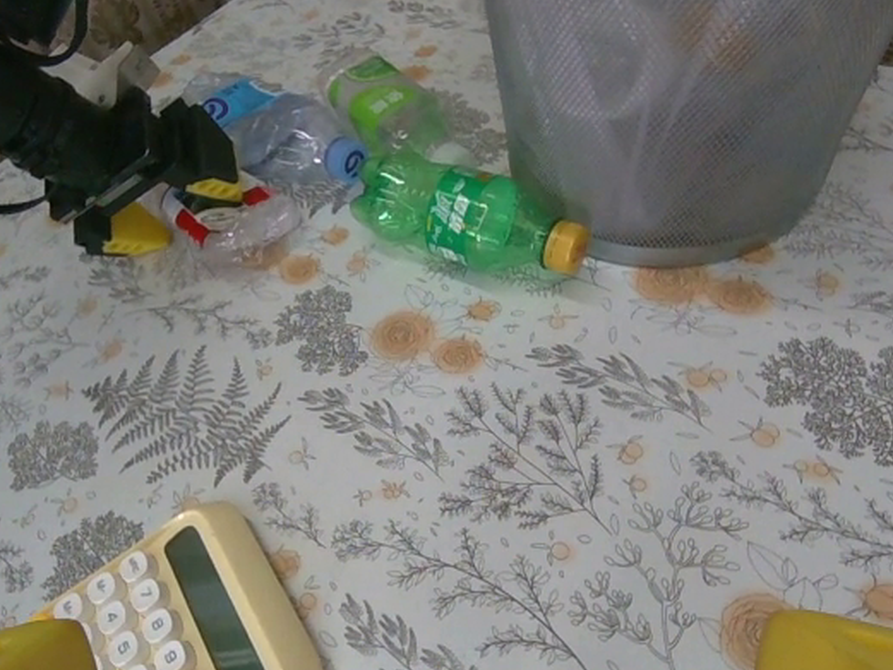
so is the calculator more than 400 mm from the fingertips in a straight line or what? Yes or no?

No.

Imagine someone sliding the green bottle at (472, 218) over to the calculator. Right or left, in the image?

Left.

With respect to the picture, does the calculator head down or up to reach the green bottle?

Up.

